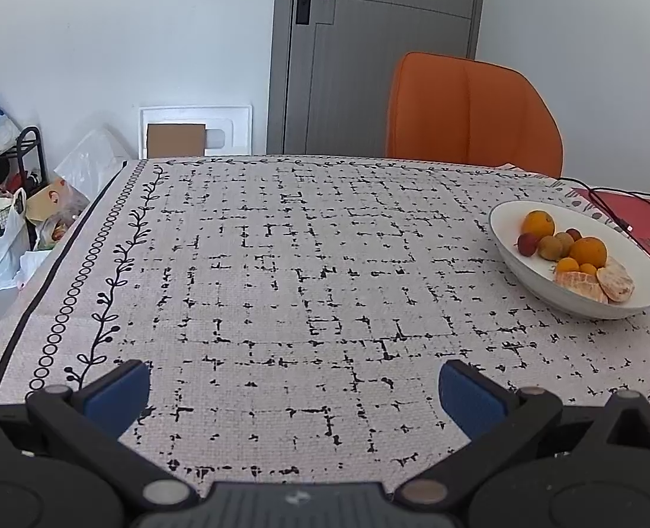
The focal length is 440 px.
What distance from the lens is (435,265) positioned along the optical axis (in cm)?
40.6

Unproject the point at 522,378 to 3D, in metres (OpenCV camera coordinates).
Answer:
(0.143, 0.082, 0.288)

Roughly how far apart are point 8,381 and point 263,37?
165.7 cm

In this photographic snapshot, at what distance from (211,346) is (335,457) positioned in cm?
11.5

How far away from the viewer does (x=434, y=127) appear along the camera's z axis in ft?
2.866

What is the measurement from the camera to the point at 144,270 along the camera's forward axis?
34.4 cm

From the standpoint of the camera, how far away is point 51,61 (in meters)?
1.411

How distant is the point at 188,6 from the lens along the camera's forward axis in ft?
4.718

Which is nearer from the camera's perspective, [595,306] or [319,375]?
[319,375]

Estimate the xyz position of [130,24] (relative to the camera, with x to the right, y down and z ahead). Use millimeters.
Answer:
(-753, -946, 1424)

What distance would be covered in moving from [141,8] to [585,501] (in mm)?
1853

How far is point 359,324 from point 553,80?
1.381 metres

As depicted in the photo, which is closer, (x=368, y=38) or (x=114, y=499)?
(x=114, y=499)

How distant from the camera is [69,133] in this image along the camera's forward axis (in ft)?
5.209

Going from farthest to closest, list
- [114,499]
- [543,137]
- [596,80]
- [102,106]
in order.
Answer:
[102,106] > [596,80] > [543,137] > [114,499]

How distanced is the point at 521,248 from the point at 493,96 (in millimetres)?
648

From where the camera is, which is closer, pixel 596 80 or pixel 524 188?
pixel 524 188

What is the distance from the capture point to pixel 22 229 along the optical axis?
137.4 cm

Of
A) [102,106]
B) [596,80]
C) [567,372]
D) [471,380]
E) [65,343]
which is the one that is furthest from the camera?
[102,106]

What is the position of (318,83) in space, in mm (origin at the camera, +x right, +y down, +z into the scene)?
(-20, -737, 1701)

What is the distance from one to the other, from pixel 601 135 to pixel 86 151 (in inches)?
70.19

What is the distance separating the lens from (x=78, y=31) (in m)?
1.380

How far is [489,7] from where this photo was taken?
5.113 feet
